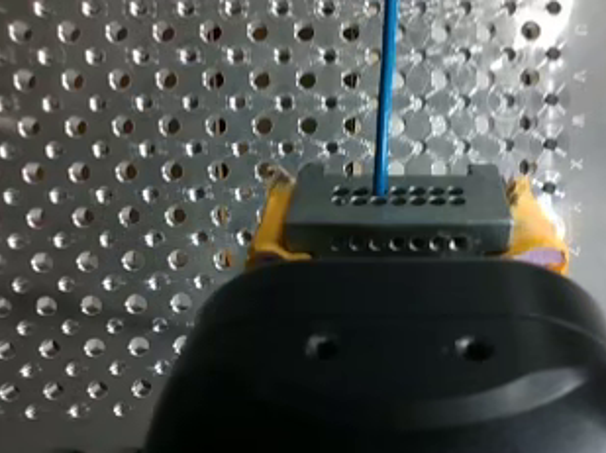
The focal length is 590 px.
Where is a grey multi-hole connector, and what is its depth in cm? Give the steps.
Pixel: (440, 216)
Opposite edges: (289, 210), (508, 210)
Size in pixels = 508 - 289 = 219 px
Physical size ≈ 4.2 cm
Distance from the camera = focal length · physical size / size in pixels = 590 · 4.2 / 219 = 11.3 cm
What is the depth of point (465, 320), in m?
0.074
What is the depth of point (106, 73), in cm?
25.5
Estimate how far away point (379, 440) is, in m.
0.062
